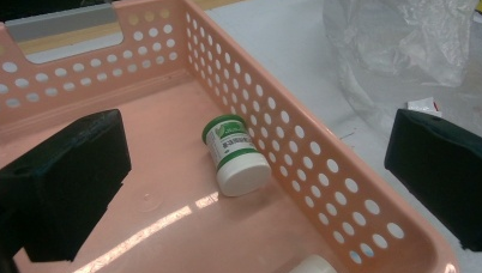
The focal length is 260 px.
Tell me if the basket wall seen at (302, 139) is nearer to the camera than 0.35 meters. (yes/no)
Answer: yes
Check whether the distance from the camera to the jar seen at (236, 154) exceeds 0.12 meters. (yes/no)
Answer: yes
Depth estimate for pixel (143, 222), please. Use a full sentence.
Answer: From where the picture was taken, pixel (143, 222) is about 0.194 meters away.
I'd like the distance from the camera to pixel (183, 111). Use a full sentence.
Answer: Pixel (183, 111) appears at a camera distance of 0.264 meters.
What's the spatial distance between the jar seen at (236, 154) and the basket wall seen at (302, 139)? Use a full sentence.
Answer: Measured in 3D, the distance from the jar seen at (236, 154) to the basket wall seen at (302, 139) is 0.049 meters.
